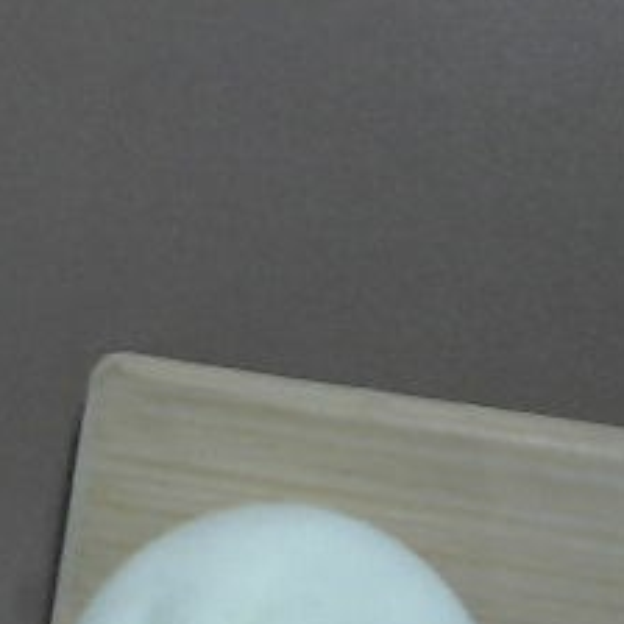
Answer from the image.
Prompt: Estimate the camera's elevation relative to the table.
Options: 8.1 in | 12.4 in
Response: 8.1 in

